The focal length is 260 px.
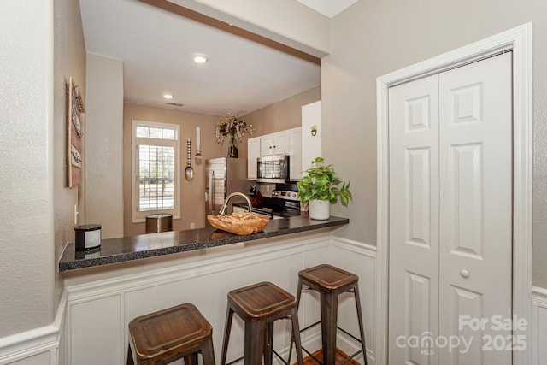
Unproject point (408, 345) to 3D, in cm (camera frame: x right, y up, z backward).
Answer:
(91, -109, -177)

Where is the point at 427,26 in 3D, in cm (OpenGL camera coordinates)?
(95, 96, -163)

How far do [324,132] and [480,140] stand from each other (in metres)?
1.15

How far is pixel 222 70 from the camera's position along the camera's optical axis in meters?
3.21

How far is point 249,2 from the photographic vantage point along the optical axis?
69.9 inches

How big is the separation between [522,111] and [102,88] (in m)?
3.41

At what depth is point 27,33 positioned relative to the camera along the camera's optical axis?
3.02 feet

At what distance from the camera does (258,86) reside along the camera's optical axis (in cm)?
379

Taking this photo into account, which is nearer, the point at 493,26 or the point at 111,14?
the point at 493,26

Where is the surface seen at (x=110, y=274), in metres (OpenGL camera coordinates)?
(-0.82, -0.47, -1.33)

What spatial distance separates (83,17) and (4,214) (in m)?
2.05

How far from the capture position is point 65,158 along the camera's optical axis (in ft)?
4.04

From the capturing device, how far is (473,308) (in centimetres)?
147

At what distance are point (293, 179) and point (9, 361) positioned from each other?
304cm

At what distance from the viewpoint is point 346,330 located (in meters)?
2.13

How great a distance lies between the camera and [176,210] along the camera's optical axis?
5.04m

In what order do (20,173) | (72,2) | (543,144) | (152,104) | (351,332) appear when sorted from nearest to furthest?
(20,173), (543,144), (72,2), (351,332), (152,104)

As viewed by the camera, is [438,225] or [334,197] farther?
[334,197]

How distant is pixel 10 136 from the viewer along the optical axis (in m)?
0.90

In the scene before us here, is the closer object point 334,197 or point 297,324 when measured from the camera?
point 297,324

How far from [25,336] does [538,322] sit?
2.14 m

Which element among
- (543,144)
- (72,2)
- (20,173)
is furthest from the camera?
(72,2)

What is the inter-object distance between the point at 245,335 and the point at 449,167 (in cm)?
148
